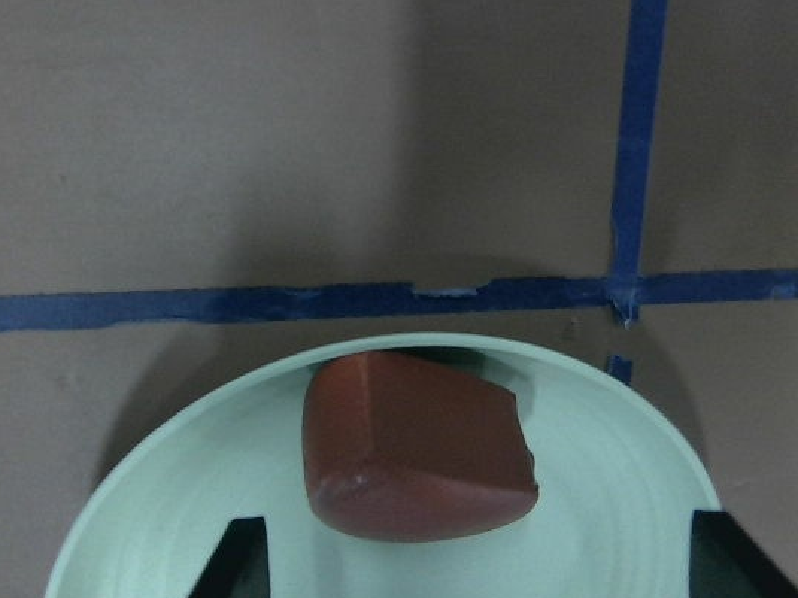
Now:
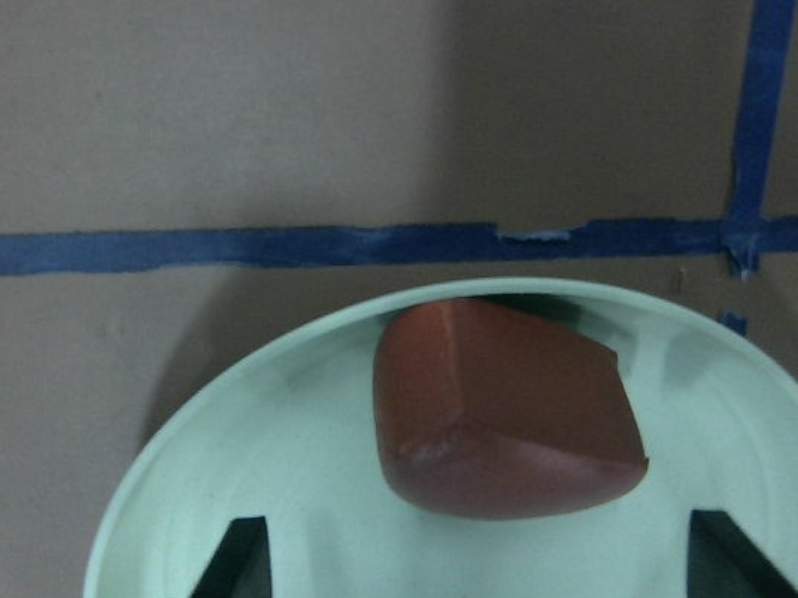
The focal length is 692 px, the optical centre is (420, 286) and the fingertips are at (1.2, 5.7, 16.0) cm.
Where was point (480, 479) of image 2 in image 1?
[391, 506]
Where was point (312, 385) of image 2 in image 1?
[250, 427]
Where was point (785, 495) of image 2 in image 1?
[669, 516]
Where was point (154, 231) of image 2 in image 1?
[110, 293]
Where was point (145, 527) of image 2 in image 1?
[98, 558]
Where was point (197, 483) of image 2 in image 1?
[147, 517]
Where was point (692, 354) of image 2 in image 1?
[583, 393]
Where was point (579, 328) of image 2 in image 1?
[483, 373]
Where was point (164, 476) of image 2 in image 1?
[118, 510]
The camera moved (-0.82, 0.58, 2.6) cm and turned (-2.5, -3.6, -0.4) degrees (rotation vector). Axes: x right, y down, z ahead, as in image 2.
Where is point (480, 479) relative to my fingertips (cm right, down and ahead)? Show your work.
Match in image 1: (391, 506)
Lens distortion: small
With the camera's turn undone = (391, 506) rotated by (2.5, 3.6, 0.4) degrees = (433, 473)
Parallax in x = 433 - 480 = -47 px
Pixels from centre = 433 - 420 = 13 px
Depth = (focal length × move right - pixels from centre × move ahead) / parallax = (692 × (-0.82) - 13 × 2.6) / (-47) = (-567.44 - 33.8) / (-47) = -601.24 / (-47) = 12.8 cm
Right of the camera = (x - centre x) × depth / focal length = (480 - 420) × 12.8 / 692 = 1.1 cm
Down from the camera = (y - centre y) × depth / focal length = (479 - 286) × 12.8 / 692 = 3.6 cm
From the fingertips = (right, down, depth) - fingertips = (1.1, 3.6, 12.8) - (1.2, 5.7, 16.0) = (-0.1, -2.1, -3.2) cm
Would closing now pinch that exact spot? no
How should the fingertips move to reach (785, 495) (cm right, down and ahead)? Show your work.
Match in image 1: (669, 516)
Lens distortion: small
With the camera's turn undone = (669, 516) rotated by (2.5, 3.6, 0.4) degrees = (714, 490)
Parallax in x = 714 - 785 = -71 px
Pixels from centre = 714 - 420 = 294 px
Depth = (focal length × move right - pixels from centre × move ahead) / parallax = (692 × (-0.82) - 294 × 2.6) / (-71) = (-567.44 - 764.4) / (-71) = -1331.84 / (-71) = 18.8 cm
Right of the camera = (x - centre x) × depth / focal length = (785 - 420) × 18.8 / 692 = 9.9 cm
Down from the camera = (y - centre y) × depth / focal length = (495 - 286) × 18.8 / 692 = 5.7 cm
From the fingertips = (right, down, depth) - fingertips = (9.9, 5.7, 18.8) - (1.2, 5.7, 16.0) = (8.7, 0.0, 2.8) cm
Would closing now pinch that exact spot? no
